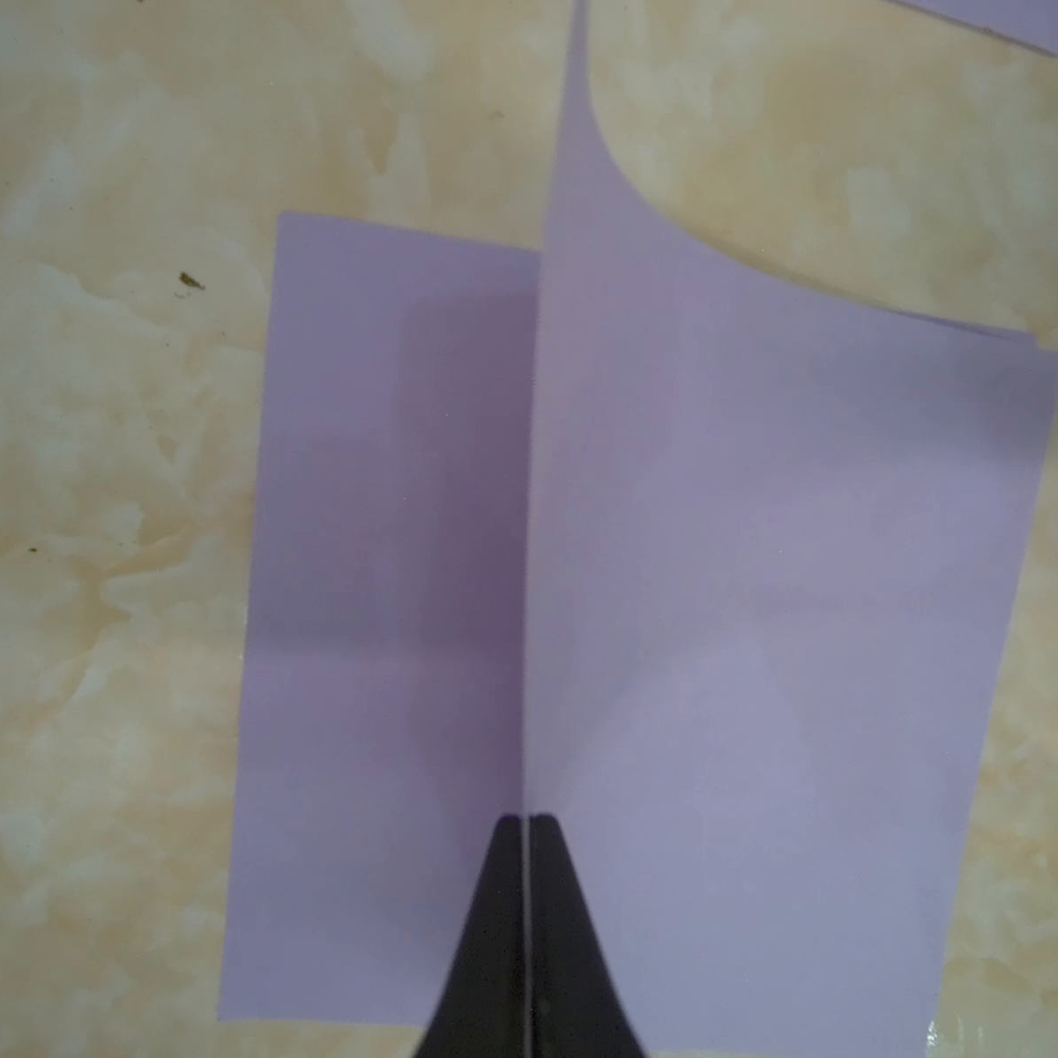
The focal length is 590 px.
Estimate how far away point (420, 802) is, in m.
0.16
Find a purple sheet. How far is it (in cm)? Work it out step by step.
Pixel: (793, 755)
Endpoints: (258, 503), (1020, 561)
Apparent size = sqrt((1020 - 258)**2 + (561 - 503)**2) = 764 px
True size ~ 20.5 cm
Distance = focal length * true size / apparent size = 590 * 20.5 / 764 = 15.8 cm
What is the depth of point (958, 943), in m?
0.18
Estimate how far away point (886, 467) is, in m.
0.16
